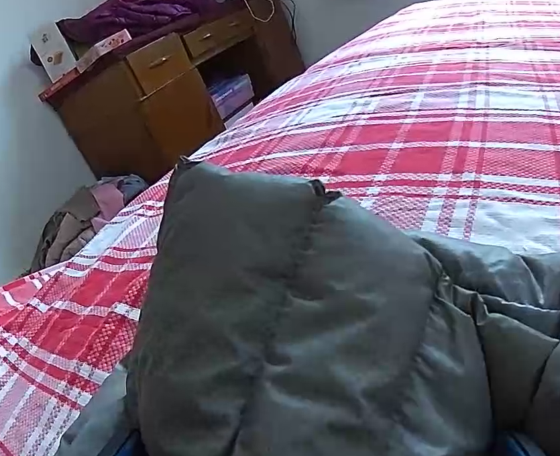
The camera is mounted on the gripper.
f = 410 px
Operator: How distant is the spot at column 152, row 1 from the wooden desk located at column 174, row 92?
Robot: 0.462 m.
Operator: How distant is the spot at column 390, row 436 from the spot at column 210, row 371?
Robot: 0.042 m.
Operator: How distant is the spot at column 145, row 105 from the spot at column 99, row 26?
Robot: 0.431 m.
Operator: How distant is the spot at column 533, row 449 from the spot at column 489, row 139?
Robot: 0.215 m.
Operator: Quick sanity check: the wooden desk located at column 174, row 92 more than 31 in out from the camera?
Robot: Yes.
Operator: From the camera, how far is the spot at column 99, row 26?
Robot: 1.368 m.
